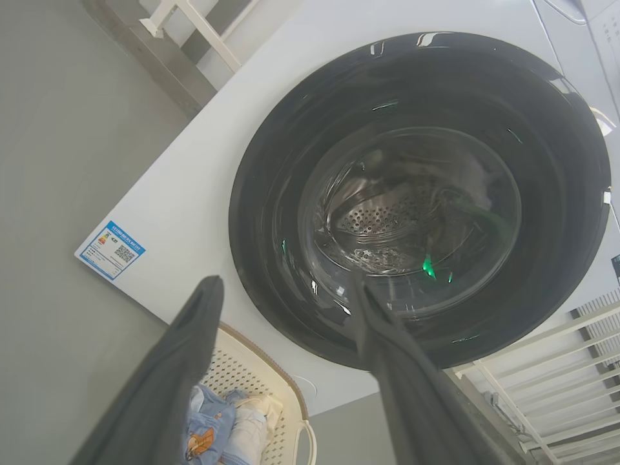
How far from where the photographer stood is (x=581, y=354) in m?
1.855

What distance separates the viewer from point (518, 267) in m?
0.463

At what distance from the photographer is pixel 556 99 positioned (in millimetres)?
342

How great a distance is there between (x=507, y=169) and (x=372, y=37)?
232 millimetres

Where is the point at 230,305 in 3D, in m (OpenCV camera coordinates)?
(-0.140, 0.129, 0.544)

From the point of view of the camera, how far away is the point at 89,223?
0.594 m

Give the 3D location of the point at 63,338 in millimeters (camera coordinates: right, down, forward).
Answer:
(-375, 161, 447)

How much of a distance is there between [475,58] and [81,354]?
2.119 ft

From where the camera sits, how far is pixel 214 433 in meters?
0.452

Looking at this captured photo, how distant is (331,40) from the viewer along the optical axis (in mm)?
351

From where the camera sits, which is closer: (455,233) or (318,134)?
(318,134)

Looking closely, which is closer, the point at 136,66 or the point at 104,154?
the point at 104,154

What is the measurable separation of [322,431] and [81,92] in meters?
1.084

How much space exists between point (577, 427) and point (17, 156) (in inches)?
129.77

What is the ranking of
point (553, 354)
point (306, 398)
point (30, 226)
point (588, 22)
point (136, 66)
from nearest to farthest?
point (588, 22) < point (30, 226) < point (306, 398) < point (136, 66) < point (553, 354)

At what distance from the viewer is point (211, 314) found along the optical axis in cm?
8.8

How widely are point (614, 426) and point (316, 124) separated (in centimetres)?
317.1

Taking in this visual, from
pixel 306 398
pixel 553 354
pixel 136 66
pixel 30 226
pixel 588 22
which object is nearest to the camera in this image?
pixel 588 22

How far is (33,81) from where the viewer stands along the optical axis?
67.8 cm

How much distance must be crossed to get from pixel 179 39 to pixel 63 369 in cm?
124.6

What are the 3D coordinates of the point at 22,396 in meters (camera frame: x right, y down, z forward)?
(-0.373, 0.213, 0.368)

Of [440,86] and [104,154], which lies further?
[104,154]

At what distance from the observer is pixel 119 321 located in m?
0.532
